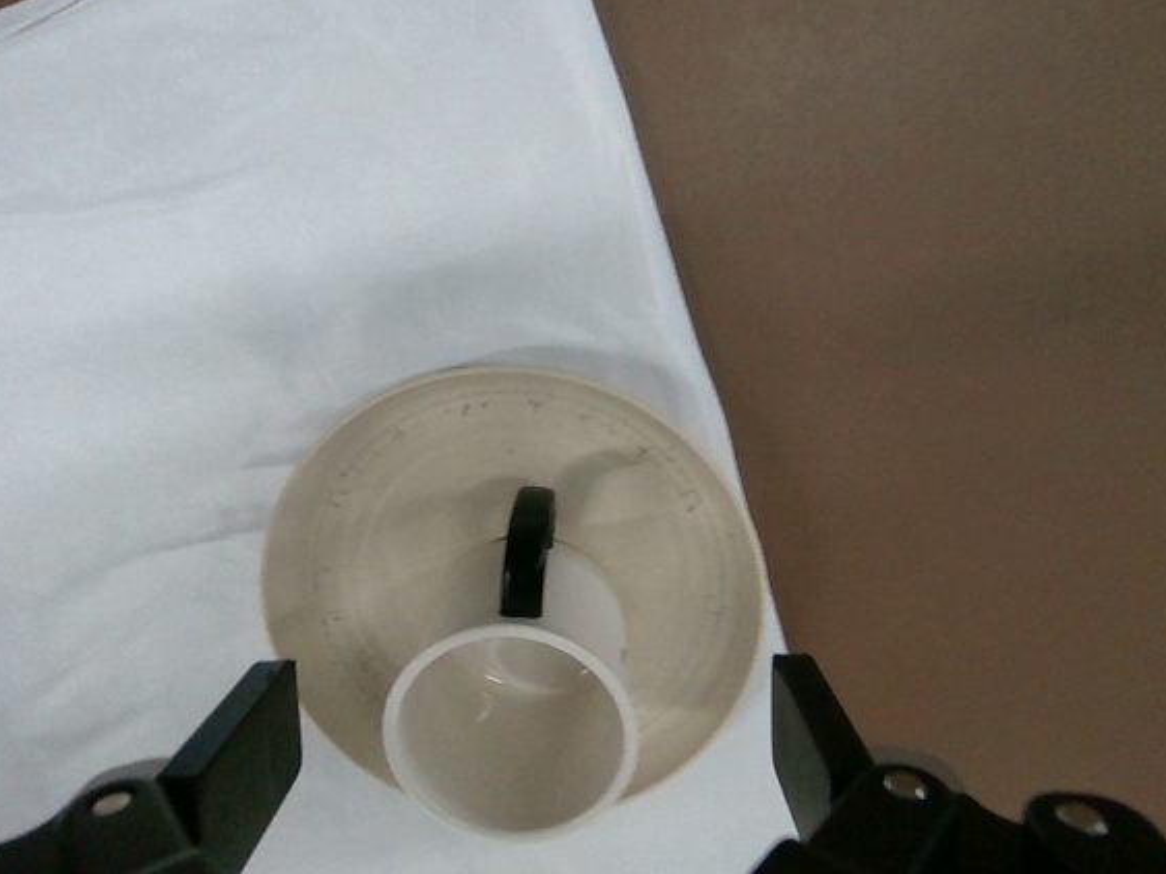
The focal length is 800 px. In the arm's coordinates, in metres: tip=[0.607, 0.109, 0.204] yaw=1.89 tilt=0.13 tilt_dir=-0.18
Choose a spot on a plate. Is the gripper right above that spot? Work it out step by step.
Plate: pixel (388, 504)
Spot straight below the gripper: (588, 410)
Offset right in the picture ≈ -0.094 m
Offset up in the picture ≈ -0.046 m
Picture right, in the arm's axes = (cos(yaw), sin(yaw)) = (cos(1.89), sin(1.89)) = (-0.314, 0.949)
Picture up, in the arm's axes = (-sin(yaw), cos(yaw)) = (-0.949, -0.314)
Move = offset right × picture right + offset up × picture up = -0.094 × (-0.314, 0.949) + (-0.046) × (-0.949, -0.314) = (0.073, -0.075) m
Target = tip + move = (0.607, 0.109) + (0.073, -0.075) = (0.680, 0.034) m
Distance to move = √(0.073² + (-0.075)²) = 0.105 m
Lined up (within 0.02 m)? 0.105 ≥ 0.02, so no
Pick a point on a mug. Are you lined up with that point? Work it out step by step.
Mug: pixel (512, 730)
Spot straight below the gripper: (588, 410)
Offset right in the picture ≈ -0.036 m
Offset up in the picture ≈ -0.146 m
Picture right, in the arm's axes = (cos(yaw), sin(yaw)) = (cos(1.89), sin(1.89)) = (-0.314, 0.949)
Picture up, in the arm's axes = (-sin(yaw), cos(yaw)) = (-0.949, -0.314)
Move = offset right × picture right + offset up × picture up = -0.036 × (-0.314, 0.949) + (-0.146) × (-0.949, -0.314) = (0.150, 0.012) m
Target = tip + move = (0.607, 0.109) + (0.150, 0.012) = (0.757, 0.121) m
Distance to move = √(0.150² + 0.012²) = 0.150 m
Lined up (within 0.02 m)? 0.150 ≥ 0.02, so no
